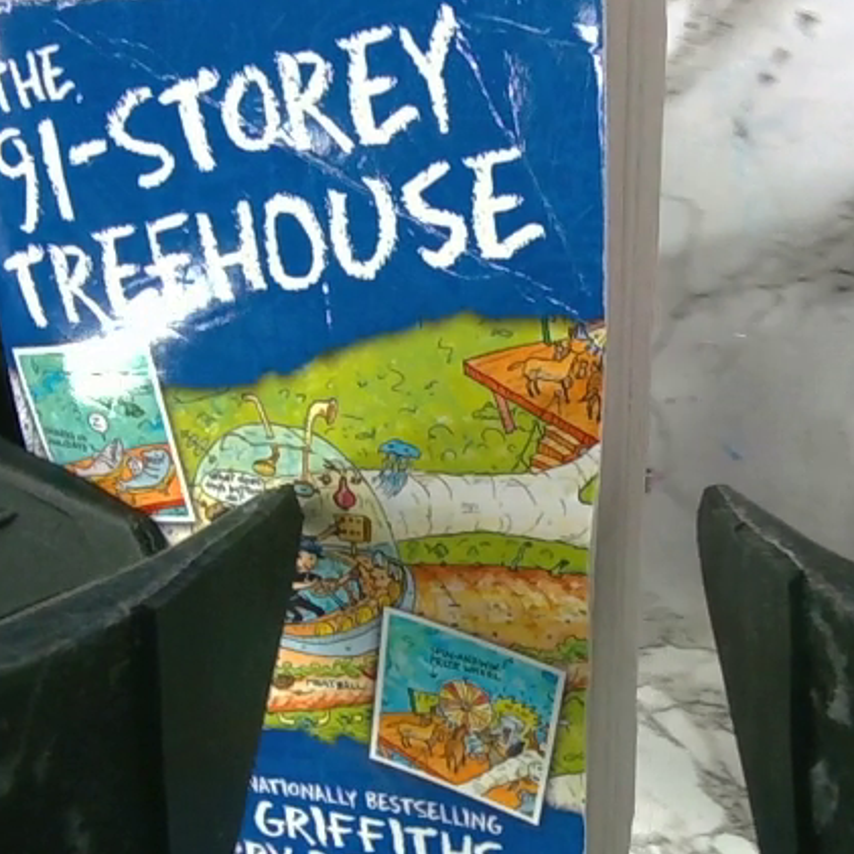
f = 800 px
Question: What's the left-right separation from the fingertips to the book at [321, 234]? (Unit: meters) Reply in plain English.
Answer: The left/right gap between the gripper fingers and the book at [321, 234] measures 0.029 m to the left.

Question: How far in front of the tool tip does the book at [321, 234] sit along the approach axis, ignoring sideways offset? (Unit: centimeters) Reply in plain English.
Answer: To be level with the book at [321, 234], the gripper must still advance 2.6 cm.

